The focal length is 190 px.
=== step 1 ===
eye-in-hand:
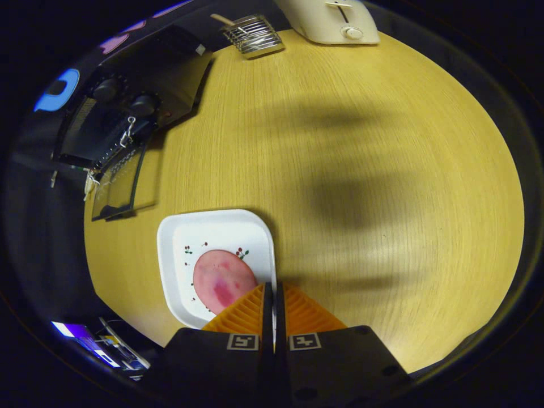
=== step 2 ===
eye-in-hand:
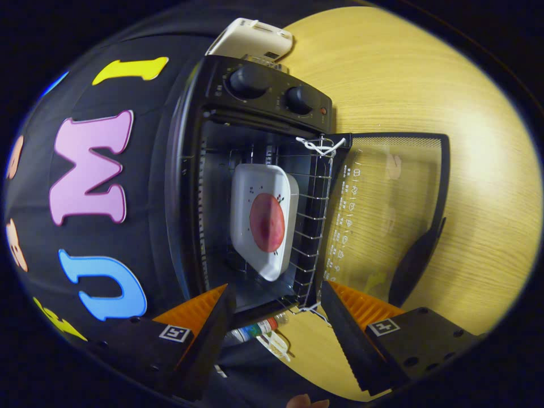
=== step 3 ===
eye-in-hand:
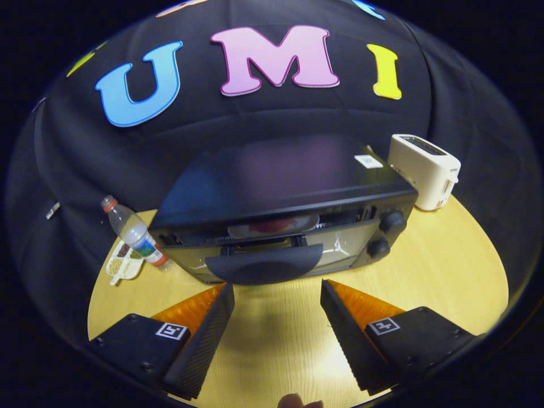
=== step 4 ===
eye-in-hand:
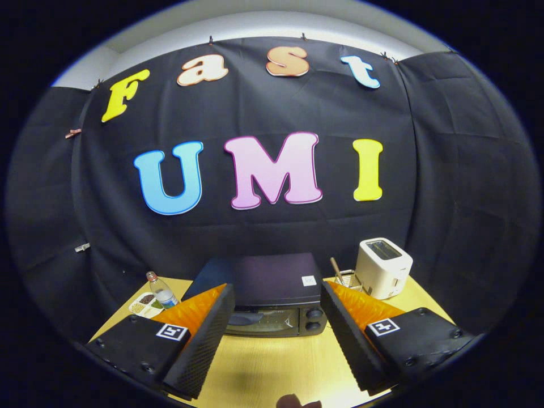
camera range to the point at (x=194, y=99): 61.6 cm
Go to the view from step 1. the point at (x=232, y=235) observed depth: 17.6 cm
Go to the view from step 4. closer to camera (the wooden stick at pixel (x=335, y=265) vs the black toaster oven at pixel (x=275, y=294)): The black toaster oven
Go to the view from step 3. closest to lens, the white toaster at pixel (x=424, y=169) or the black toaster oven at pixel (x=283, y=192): The black toaster oven
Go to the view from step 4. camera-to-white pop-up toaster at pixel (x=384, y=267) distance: 42.3 cm
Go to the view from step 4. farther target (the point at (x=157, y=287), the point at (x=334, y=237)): The point at (x=334, y=237)
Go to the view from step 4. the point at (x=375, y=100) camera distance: 66.5 cm
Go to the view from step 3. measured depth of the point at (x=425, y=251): 28.2 cm
